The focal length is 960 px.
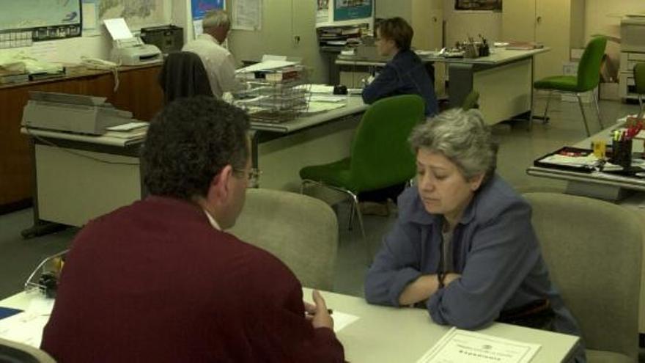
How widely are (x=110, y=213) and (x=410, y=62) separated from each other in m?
4.38

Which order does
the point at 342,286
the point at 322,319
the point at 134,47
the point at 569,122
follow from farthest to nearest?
the point at 569,122, the point at 134,47, the point at 342,286, the point at 322,319

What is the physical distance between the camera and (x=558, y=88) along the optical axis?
28.5 ft

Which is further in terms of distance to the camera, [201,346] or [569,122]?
[569,122]

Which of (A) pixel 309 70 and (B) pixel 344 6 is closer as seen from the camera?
(A) pixel 309 70

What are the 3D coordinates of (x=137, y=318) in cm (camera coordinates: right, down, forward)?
(-32, 24, 165)

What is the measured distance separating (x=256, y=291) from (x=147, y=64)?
5.78 meters

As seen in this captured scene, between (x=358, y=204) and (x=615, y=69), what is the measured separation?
6.06 m

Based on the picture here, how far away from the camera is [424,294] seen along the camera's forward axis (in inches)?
96.9

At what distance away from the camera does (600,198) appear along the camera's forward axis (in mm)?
3900

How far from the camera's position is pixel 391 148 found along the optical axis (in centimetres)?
508

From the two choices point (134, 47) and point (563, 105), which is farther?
point (563, 105)

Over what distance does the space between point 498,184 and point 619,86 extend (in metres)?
8.51

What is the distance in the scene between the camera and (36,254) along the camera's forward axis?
5297 mm

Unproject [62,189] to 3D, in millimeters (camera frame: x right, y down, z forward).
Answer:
(-1511, 47, 5566)

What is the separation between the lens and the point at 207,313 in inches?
63.2

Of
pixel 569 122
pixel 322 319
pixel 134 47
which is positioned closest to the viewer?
pixel 322 319

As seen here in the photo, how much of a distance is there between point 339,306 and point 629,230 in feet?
2.71

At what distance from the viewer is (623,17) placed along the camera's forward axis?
10.5 metres

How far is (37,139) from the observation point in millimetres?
5574

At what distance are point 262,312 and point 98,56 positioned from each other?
6.07 metres

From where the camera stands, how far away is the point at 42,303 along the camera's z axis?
2.48 meters

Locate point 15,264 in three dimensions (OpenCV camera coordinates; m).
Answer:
(-1.64, 0.44, 5.13)
